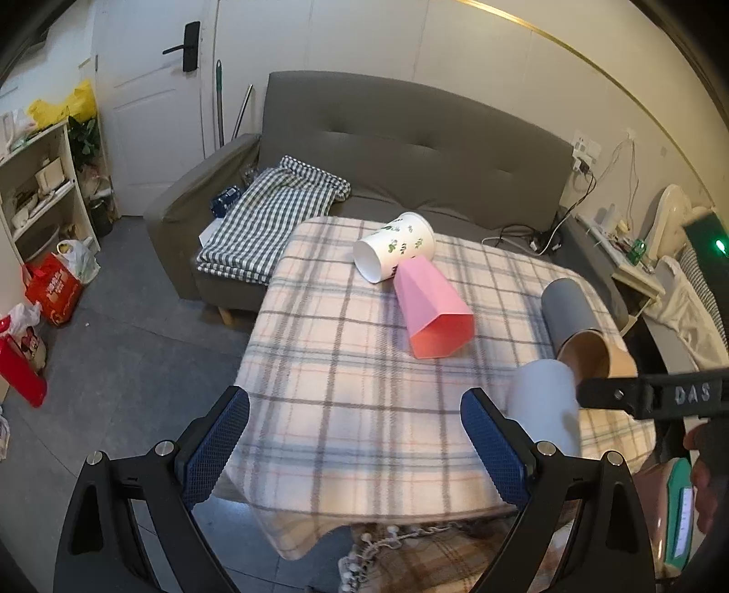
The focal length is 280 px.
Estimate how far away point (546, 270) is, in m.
0.429
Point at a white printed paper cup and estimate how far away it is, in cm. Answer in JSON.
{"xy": [406, 237], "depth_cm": 30.4}
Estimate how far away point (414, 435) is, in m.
0.212
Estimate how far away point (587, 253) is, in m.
0.692
